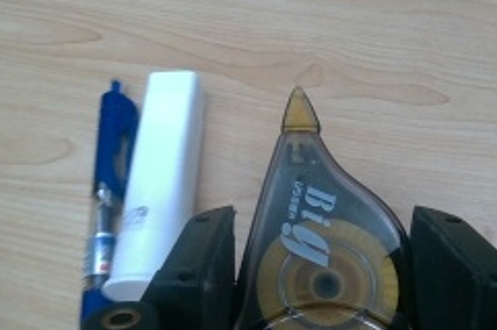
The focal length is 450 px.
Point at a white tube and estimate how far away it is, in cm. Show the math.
Position in the image: (163, 172)
Edges: (128, 181), (195, 195)
Span in the image = √((195 - 128)² + (195 - 181)²) = 68 px
Physical span ≈ 2.3 cm
Depth = focal length × physical span / span in the image = 450 × 2.3 / 68 = 15.2 cm
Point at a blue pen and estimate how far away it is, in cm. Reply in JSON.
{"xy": [118, 114], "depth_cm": 17.9}
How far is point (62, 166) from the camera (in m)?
0.182
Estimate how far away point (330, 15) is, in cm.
21.0
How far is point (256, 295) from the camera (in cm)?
9.1
